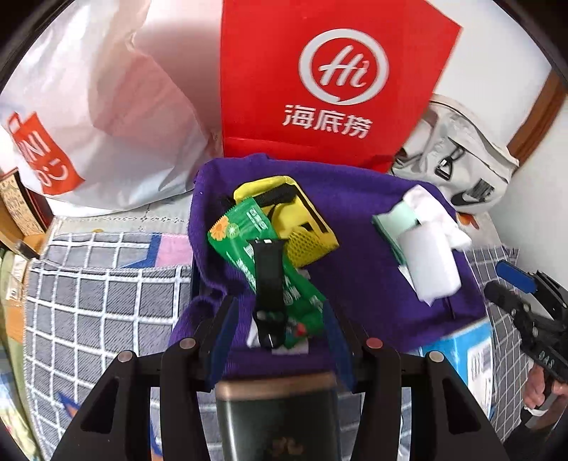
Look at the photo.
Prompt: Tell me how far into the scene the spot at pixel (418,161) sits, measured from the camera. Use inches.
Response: 10.5in.

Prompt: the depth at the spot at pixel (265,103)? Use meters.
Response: 0.181m.

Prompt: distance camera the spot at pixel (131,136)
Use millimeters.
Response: 126mm.

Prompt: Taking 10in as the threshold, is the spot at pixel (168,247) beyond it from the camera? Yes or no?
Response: No.

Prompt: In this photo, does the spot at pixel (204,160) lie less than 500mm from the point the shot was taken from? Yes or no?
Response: Yes.

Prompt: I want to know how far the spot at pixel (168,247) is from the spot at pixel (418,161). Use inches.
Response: 14.0in.

